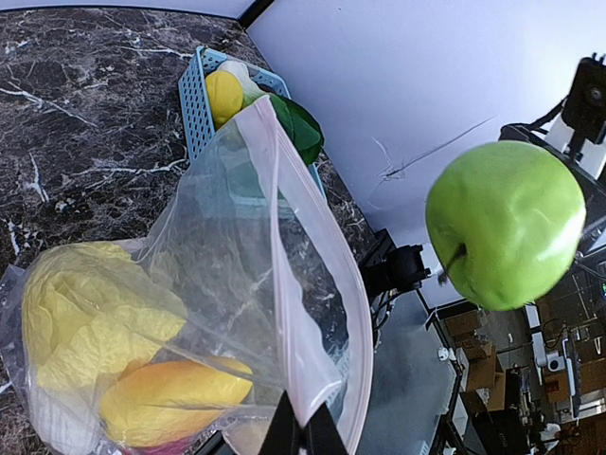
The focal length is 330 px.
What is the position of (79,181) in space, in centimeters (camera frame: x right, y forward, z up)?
(-26.6, 33.7, 5.8)

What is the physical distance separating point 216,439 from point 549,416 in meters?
4.58

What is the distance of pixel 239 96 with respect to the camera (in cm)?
45.1

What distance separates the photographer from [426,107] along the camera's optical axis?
0.69 metres

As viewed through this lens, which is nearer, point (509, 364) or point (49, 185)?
point (49, 185)

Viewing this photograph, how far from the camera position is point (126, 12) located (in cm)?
48.1

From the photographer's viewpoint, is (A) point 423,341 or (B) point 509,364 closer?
(A) point 423,341

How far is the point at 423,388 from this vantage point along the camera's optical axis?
711mm

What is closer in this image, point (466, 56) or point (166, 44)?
point (166, 44)

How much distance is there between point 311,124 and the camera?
1.528ft

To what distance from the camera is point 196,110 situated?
0.45m

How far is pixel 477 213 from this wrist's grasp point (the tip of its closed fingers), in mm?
106

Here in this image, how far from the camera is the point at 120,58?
17.34 inches

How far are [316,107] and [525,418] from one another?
12.271ft

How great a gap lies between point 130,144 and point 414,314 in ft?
2.49

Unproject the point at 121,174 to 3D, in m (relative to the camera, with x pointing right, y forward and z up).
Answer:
(-0.229, 0.385, 0.071)

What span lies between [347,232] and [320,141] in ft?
0.97

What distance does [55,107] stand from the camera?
0.34 meters

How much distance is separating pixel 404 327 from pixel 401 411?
21.2 centimetres

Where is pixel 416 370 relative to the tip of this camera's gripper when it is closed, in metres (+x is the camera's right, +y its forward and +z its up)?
(0.298, 0.623, -0.296)

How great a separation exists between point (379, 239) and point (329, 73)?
45.0cm

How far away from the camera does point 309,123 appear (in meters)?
0.46

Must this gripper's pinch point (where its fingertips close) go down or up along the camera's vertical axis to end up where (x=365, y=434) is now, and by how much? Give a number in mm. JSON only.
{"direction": "down", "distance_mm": 327}

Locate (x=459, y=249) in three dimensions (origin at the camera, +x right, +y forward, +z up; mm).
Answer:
(83, 148, -11)

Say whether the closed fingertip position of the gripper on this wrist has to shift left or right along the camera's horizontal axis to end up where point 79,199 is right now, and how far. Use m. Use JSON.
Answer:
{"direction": "left", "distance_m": 0.261}

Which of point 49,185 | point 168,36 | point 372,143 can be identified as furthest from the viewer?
point 372,143

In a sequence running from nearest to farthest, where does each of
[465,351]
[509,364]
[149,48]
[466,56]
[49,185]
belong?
[49,185], [149,48], [466,56], [465,351], [509,364]
